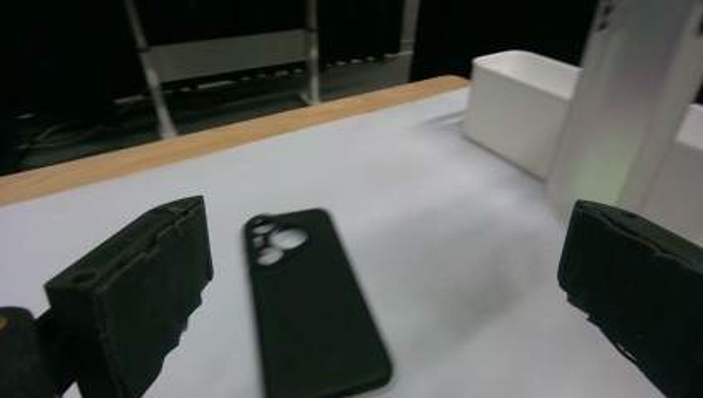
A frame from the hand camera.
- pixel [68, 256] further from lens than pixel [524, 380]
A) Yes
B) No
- A)
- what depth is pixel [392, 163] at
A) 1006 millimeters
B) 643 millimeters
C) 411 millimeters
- C)
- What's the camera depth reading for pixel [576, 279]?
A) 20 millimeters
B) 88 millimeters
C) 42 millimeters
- B)
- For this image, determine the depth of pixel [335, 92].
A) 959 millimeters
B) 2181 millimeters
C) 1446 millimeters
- B)
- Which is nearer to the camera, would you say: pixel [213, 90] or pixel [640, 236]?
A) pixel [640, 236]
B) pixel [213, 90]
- A)
